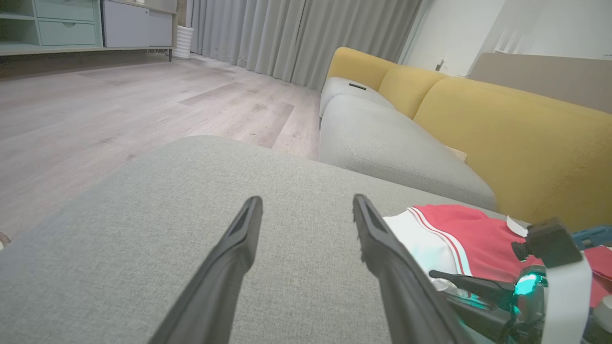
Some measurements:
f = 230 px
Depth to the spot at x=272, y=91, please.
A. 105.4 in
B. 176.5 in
A
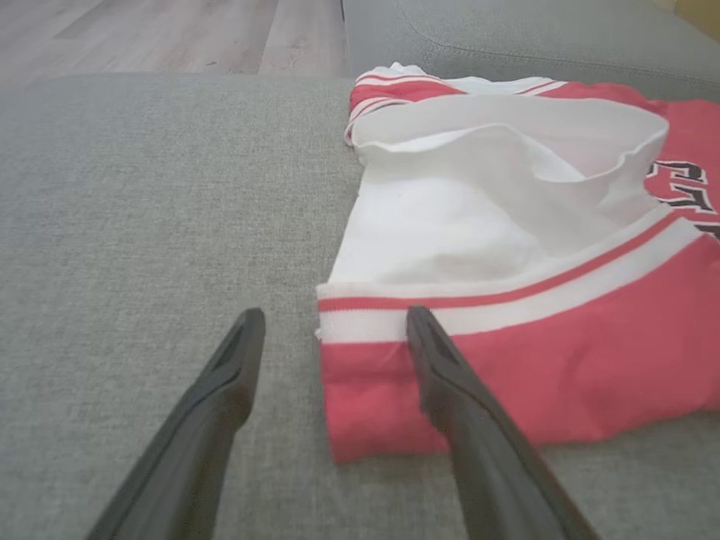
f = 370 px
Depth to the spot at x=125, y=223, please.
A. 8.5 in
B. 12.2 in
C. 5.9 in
C
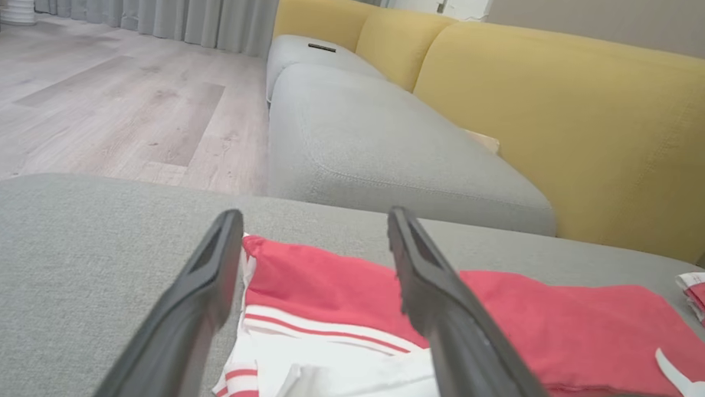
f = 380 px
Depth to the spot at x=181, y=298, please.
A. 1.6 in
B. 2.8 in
B
